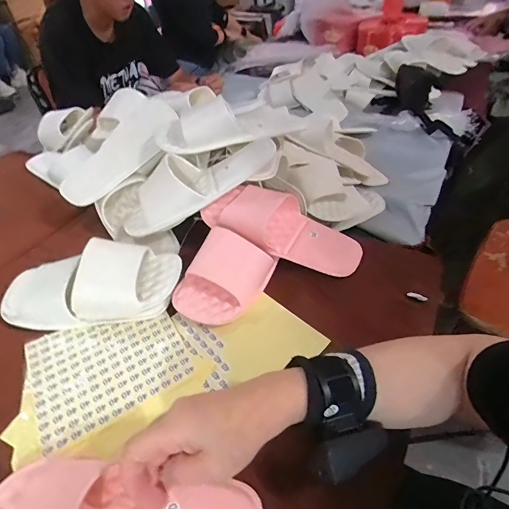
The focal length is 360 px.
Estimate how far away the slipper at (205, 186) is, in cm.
54.0
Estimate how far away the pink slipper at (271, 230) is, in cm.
51.4
